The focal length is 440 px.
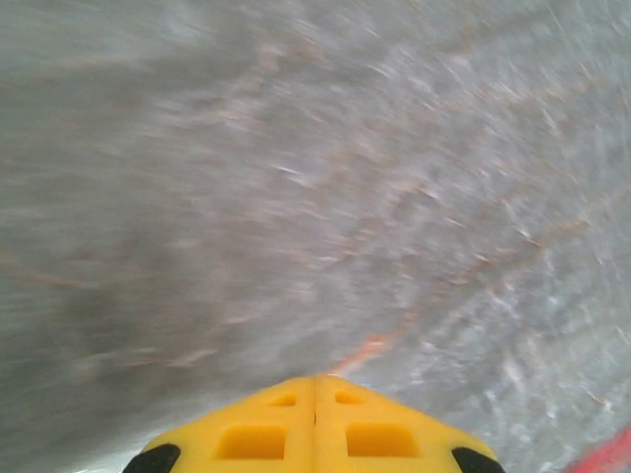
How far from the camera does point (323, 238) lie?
0.136 meters

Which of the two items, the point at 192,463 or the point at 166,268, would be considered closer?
the point at 192,463

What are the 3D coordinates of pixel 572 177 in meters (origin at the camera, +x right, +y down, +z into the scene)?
(0.109, -0.025, 0.185)

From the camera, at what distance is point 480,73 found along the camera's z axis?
0.539ft

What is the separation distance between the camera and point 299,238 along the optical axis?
133mm

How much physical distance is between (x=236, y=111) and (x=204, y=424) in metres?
0.086

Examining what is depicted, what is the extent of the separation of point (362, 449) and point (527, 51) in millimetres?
168

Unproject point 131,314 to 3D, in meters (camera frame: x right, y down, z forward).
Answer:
(-0.048, 0.020, 0.113)

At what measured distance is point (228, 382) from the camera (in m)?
0.123

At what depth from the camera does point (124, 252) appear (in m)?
0.112

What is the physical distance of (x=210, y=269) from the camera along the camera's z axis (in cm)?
12.2

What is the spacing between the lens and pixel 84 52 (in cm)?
10.9

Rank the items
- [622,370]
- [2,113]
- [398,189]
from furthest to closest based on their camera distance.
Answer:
[622,370], [398,189], [2,113]

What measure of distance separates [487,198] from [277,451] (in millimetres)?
126

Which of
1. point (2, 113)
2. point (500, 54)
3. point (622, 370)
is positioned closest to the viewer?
point (2, 113)

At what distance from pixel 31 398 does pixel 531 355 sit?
170 mm

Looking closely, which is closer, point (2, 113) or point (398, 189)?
point (2, 113)

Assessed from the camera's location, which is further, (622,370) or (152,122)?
(622,370)

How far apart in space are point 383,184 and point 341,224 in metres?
0.021

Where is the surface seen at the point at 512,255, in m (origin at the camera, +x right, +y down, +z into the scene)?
(0.076, 0.008, 0.170)

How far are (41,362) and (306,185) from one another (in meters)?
0.084

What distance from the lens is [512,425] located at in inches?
6.63

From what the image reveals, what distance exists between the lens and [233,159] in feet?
0.409
